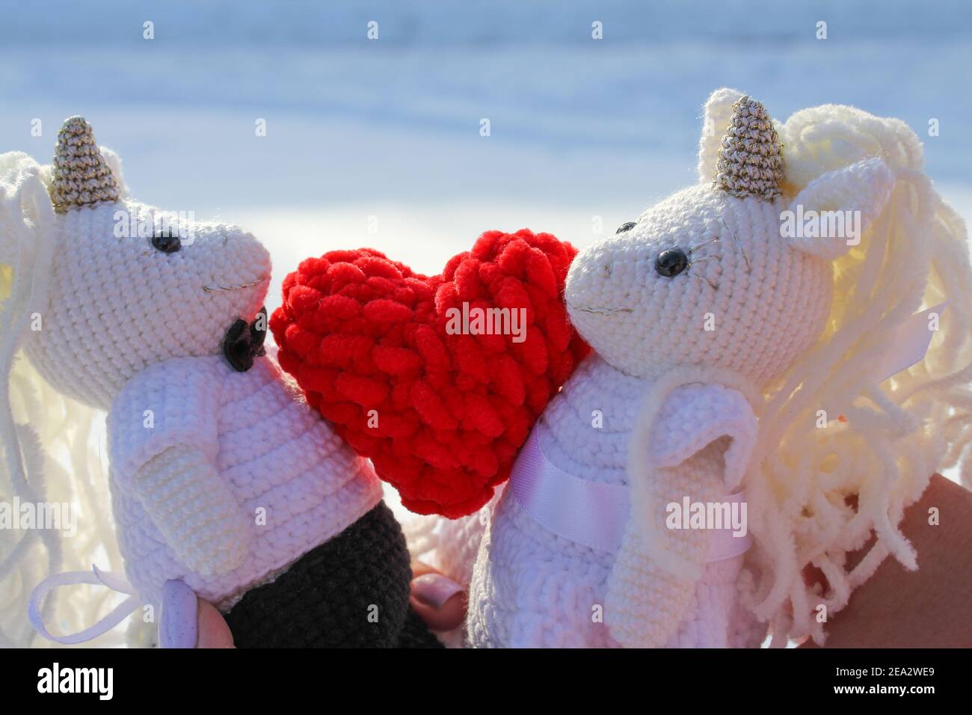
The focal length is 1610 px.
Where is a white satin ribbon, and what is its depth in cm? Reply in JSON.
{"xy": [591, 507], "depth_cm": 38.7}
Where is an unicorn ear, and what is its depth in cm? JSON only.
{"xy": [837, 208], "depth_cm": 38.3}
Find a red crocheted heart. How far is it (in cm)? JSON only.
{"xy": [428, 364], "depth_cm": 39.6}
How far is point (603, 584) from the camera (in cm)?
38.5
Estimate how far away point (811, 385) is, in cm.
39.5
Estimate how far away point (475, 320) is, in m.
0.397
